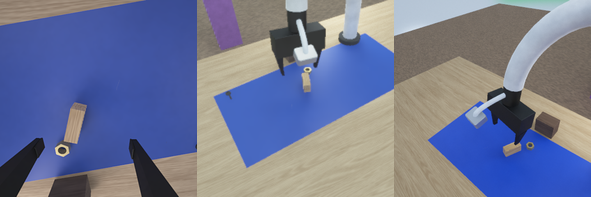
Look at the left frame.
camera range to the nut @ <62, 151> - 23 cm.
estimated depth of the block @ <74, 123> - 19 cm.
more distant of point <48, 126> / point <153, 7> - Point <48, 126>.
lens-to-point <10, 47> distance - 19 cm.
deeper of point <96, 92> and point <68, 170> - Point <68, 170>.
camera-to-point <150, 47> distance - 19 cm.
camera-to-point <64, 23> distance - 18 cm.
